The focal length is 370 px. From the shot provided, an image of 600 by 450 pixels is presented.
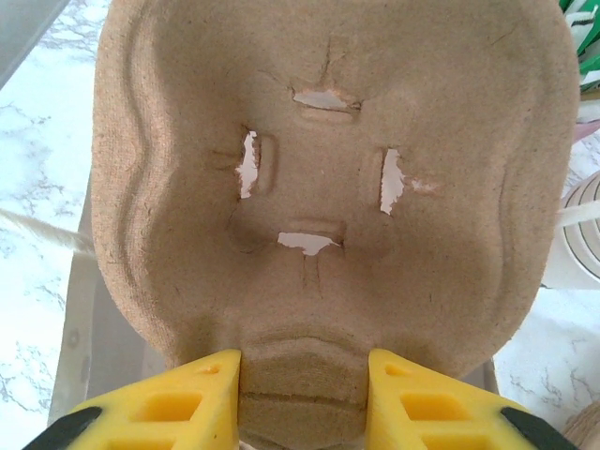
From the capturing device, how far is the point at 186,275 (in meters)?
0.092

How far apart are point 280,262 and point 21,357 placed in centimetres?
38.7

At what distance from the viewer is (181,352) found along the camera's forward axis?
8.9cm

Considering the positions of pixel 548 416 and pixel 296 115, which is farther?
pixel 548 416

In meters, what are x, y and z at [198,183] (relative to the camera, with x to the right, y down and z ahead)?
(-0.025, -0.011, 0.091)

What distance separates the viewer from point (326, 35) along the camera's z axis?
87 millimetres

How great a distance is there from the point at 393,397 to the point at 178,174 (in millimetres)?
64

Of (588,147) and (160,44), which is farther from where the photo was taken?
(588,147)

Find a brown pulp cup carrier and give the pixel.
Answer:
(328, 169)

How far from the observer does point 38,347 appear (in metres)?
0.364

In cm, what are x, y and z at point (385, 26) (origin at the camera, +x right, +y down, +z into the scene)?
(2.0, -4.6, 8.4)

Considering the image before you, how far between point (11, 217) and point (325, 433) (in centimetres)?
45.3

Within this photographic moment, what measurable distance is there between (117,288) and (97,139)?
0.033 meters

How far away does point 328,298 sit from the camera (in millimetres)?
95

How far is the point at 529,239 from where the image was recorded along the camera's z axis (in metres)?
0.084

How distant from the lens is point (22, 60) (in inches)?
17.77

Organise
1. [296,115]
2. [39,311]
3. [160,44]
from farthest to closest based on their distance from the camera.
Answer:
[39,311]
[296,115]
[160,44]

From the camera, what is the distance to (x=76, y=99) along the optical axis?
1.422 feet
